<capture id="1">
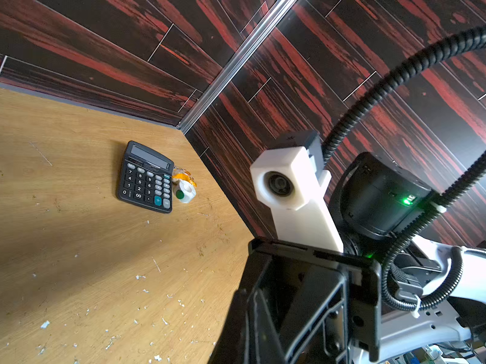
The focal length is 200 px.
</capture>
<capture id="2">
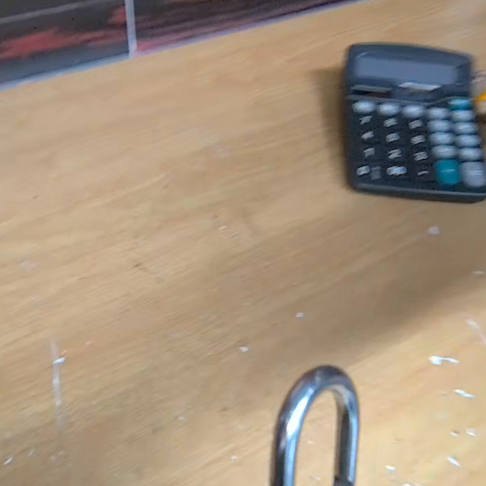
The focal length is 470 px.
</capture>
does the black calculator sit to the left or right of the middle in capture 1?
left
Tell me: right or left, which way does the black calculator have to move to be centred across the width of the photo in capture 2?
left
